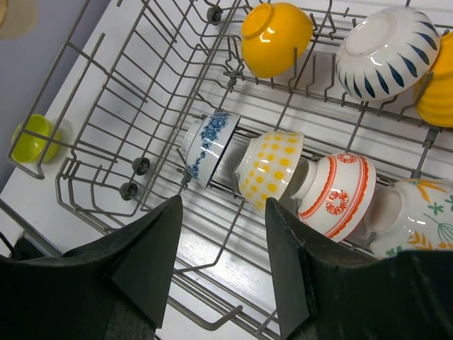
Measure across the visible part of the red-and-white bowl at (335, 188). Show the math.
True span ≈ 6.9 cm
Opposite edges: (306, 177), (368, 208)
Apparent span = √((368 - 306)² + (208 - 177)²) = 69 px
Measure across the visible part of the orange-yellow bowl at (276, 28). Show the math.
True span ≈ 9.5 cm
Opposite edges: (241, 40), (310, 40)
Apparent span = 310 - 241 = 69 px
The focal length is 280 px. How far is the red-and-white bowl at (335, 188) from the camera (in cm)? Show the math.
Depth = focal length × true span / apparent span = 280 × 6.9 / 69 = 28.0 cm
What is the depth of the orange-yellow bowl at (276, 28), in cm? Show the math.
Depth = focal length × true span / apparent span = 280 × 9.5 / 69 = 38.6 cm
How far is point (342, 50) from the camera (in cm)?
33.7
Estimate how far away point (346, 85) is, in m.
0.34
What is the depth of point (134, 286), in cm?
8.0
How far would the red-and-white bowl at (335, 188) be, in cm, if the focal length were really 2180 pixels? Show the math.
Depth = focal length × true span / apparent span = 2180 × 6.9 / 69 = 218.0 cm
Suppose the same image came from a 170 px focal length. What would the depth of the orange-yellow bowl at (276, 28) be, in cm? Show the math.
Depth = focal length × true span / apparent span = 170 × 9.5 / 69 = 23.4 cm
